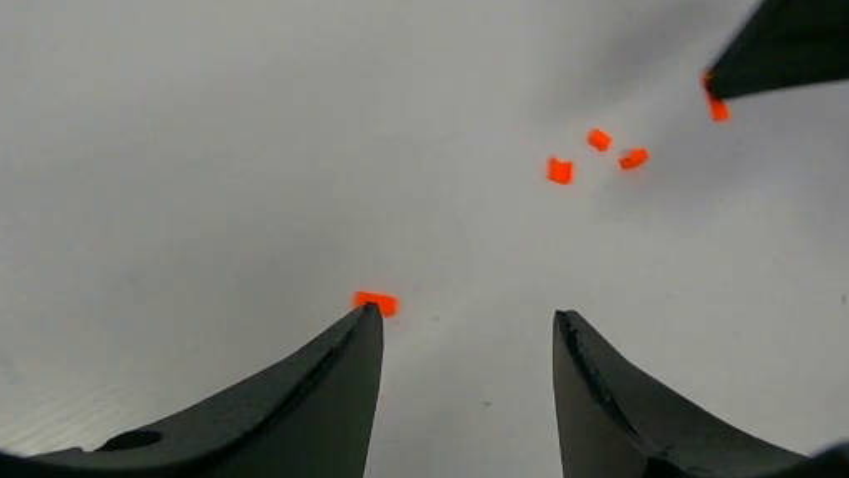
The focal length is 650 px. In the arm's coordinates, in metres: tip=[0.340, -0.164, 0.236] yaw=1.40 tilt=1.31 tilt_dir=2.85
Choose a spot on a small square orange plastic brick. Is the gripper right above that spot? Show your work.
Small square orange plastic brick: pixel (561, 170)
Going straight down, the gripper lands at: (302, 428)
Offset right in the image ≈ 0.159 m
Offset up in the image ≈ 0.189 m
Image right, in the arm's axes = (cos(yaw), sin(yaw)) = (cos(1.40), sin(1.40)) = (0.170, 0.985)
Image up, in the arm's axes = (-sin(yaw), cos(yaw)) = (-0.985, 0.170)
Move = offset right · image right + offset up · image up = 0.159 · (0.170, 0.985) + 0.189 · (-0.985, 0.170) = (-0.159, 0.189) m
New position = tip + move = (0.340, -0.164) + (-0.159, 0.189) = (0.181, 0.025) m
Distance to move = √((-0.159)² + 0.189²) = 0.247 m
Lined up (within 0.02 m)? 0.247 ≥ 0.02, so no
